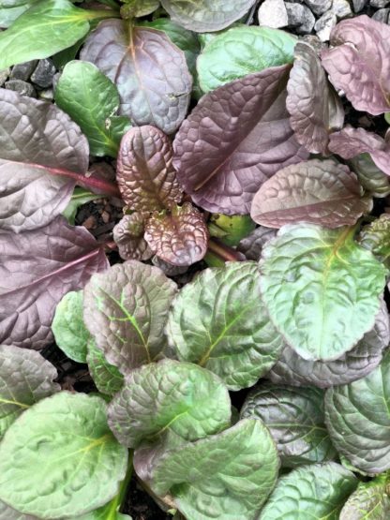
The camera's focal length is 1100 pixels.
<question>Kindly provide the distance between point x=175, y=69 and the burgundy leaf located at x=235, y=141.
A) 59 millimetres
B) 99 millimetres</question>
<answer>A) 59 millimetres</answer>
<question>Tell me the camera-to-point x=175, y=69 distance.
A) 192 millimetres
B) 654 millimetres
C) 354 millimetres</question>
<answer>B) 654 millimetres</answer>
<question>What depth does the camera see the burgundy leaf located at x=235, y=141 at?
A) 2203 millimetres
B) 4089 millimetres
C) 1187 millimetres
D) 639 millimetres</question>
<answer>D) 639 millimetres</answer>
